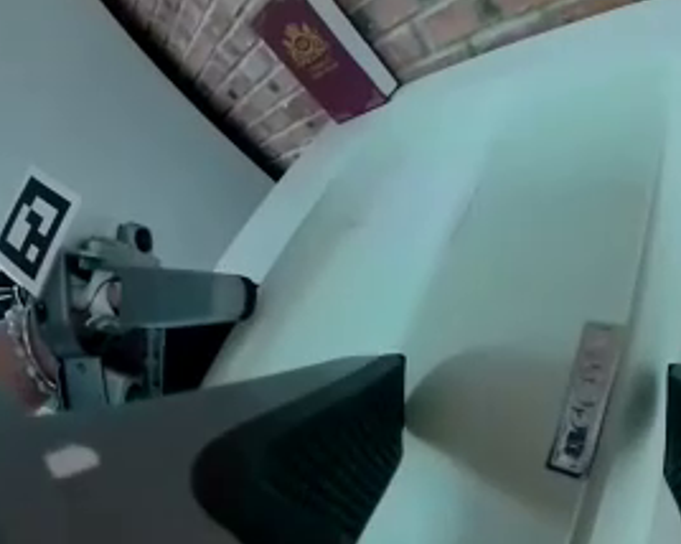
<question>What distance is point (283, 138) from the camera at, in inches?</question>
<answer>approx. 38.4 in</answer>
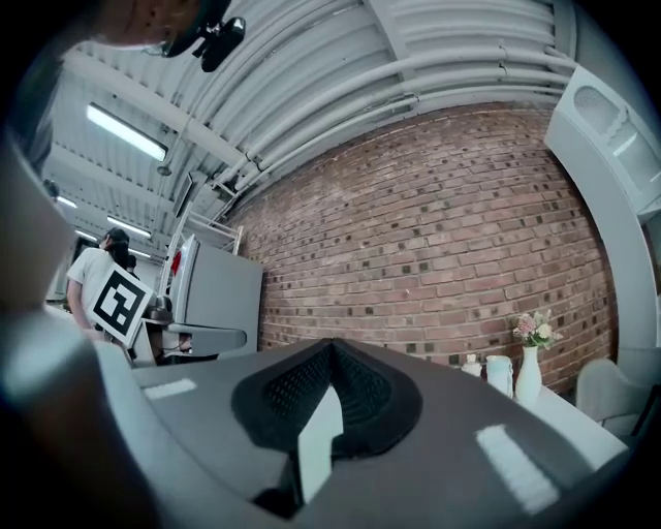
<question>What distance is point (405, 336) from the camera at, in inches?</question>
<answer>approx. 23.7 in</answer>
